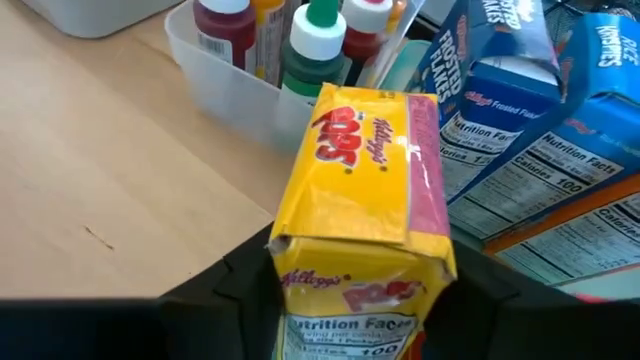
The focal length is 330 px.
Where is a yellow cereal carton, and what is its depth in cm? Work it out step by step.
Location: (365, 190)
Edges: (275, 222), (447, 222)
Size in pixels = 447 − 275 = 172 px
Real size ≈ 3.8 cm
Distance = focal length × real size / size in pixels = 330 × 3.8 / 172 = 7.3 cm
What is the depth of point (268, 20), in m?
0.202
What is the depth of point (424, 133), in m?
0.092
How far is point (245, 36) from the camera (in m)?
0.185
